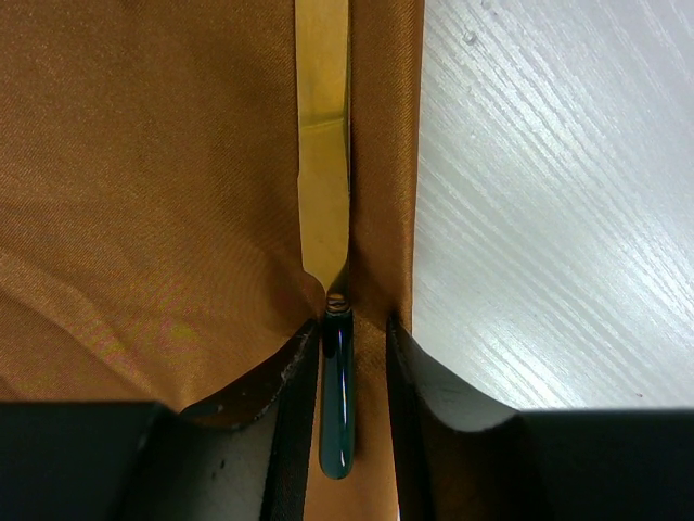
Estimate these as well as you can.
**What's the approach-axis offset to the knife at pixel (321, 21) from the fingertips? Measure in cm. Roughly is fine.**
About 3 centimetres

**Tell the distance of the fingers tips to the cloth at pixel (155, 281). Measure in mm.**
About 65 millimetres

